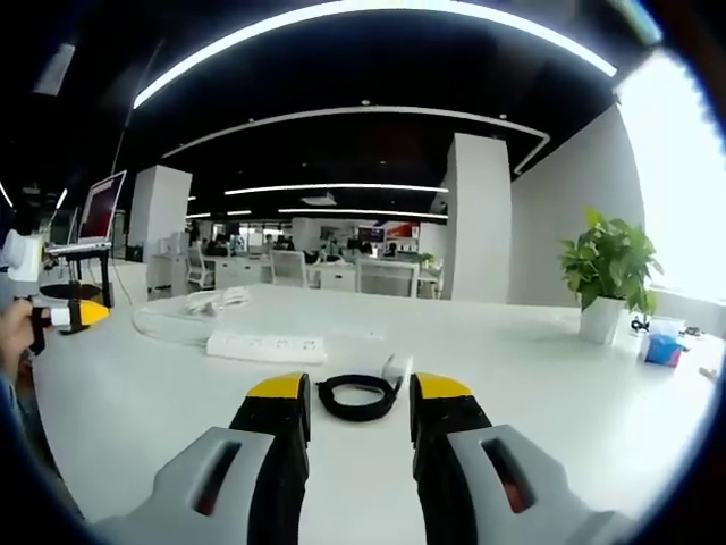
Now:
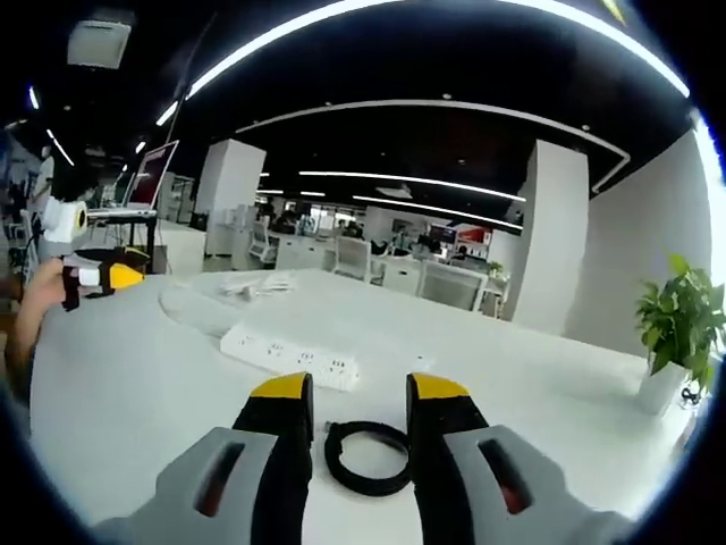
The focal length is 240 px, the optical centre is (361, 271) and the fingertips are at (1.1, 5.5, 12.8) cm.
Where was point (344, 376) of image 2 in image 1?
[316, 351]
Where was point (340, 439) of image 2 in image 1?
[331, 389]
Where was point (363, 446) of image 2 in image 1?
[349, 393]
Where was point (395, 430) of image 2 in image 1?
[372, 378]
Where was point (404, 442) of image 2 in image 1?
[382, 386]
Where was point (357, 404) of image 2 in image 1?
[336, 369]
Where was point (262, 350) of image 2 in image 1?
[245, 344]
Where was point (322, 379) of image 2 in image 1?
[300, 357]
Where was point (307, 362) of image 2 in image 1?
[284, 346]
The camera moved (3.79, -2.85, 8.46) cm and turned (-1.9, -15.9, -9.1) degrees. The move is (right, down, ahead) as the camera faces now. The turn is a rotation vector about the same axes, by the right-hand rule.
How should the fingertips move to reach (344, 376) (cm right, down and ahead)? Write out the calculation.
Same point in image 1: (316, 351)
Lens distortion: too large to triangulate
Depth by eye: about 30.3 cm
Right of the camera: about -2.3 cm
Down from the camera: about 14.2 cm
Offset = (right, down, depth) - fingertips = (-2.3, 14.2, 30.3) - (1.1, 5.5, 12.8) = (-3.4, 8.7, 17.5) cm
Between the fingers? no
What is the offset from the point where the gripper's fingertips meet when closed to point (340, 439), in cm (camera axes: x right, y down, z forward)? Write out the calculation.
Same point in image 1: (331, 389)
Lens distortion: too large to triangulate
Depth by eye: about 19.2 cm
Right of the camera: about -2.0 cm
Down from the camera: about 16.4 cm
Offset = (right, down, depth) - fingertips = (-2.0, 16.4, 19.2) - (1.1, 5.5, 12.8) = (-3.1, 10.9, 6.4) cm
Between the fingers? no
